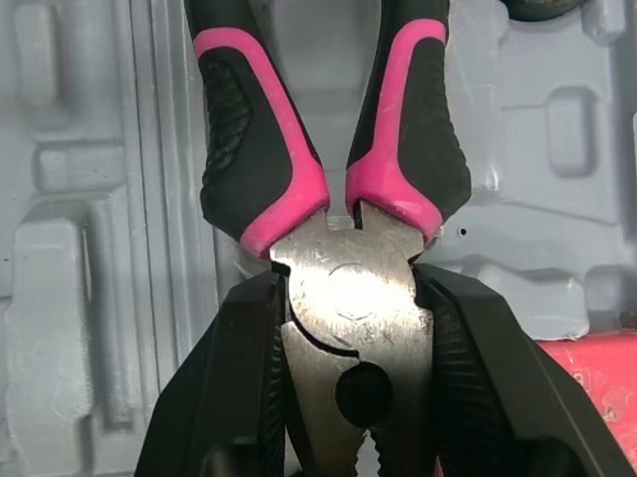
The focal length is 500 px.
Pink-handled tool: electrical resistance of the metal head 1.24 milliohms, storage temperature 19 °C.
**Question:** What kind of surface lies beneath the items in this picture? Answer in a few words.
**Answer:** A grey moulded plastic tray or case

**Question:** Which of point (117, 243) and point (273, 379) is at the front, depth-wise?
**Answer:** Point (117, 243) and point (273, 379) differ in depth, and the closer of them is point (273, 379).

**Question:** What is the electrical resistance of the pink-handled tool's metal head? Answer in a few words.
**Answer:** 1.24 milliohms

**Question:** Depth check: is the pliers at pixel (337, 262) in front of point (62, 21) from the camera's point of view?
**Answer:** Yes

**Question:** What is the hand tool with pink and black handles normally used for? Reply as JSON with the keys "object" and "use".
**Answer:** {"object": "pliers", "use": "gripping, bending and cutting things such as wire"}

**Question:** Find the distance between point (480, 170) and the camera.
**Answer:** The camera is separated from point (480, 170) by 12.7 centimeters.

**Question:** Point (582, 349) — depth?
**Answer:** From the viewpoint of this photo, point (582, 349) is 12.5 centimeters away.

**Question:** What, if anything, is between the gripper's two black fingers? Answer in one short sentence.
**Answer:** The metal head of a pair of pliers is between the gripper's fingers.

